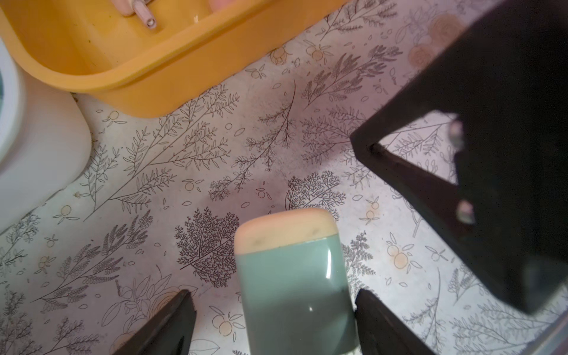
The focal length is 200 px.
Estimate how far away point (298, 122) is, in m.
0.179
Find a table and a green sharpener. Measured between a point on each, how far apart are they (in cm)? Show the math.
Table: at (277, 138), depth ≈ 17.7 cm
Green sharpener: at (292, 285), depth ≈ 8.2 cm
Offset across the image ≈ 7.7 cm
Depth offset = 17.7 - 8.2 = 9.5 cm
Distance = √(offset across the image² + depth offset²) = √(7.7² + 9.5²) = 12.2 cm
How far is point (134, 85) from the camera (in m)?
0.123
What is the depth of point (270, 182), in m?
0.172
